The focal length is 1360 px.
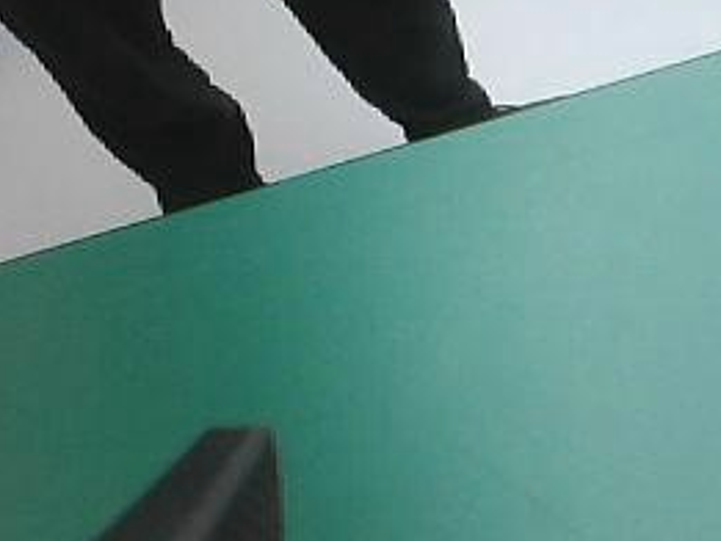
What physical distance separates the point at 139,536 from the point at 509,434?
56.8 cm

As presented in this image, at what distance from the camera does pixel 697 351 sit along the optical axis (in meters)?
0.661

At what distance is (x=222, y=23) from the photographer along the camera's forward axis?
221.4 cm

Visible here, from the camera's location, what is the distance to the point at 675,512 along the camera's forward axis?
608 mm

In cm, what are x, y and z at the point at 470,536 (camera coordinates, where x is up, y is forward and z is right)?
(-12.0, 62.6, 5.0)

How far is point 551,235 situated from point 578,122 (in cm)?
9.0

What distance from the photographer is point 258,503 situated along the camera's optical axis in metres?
0.111

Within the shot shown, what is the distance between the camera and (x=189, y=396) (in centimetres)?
72.3

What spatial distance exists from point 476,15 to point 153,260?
131.8 cm

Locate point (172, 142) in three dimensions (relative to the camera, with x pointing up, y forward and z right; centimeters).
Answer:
(15.2, 162.7, -21.8)

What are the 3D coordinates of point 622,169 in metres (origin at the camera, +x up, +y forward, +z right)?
(0.056, 0.755, 0.147)

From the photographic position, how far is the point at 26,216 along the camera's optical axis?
215.5 cm

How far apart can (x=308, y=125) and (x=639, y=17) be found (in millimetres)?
510

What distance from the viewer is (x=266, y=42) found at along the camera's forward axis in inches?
84.71

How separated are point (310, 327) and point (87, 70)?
82.7 cm

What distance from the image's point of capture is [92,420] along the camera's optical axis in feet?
2.387

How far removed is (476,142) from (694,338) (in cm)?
19.7

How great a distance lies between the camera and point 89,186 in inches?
85.20
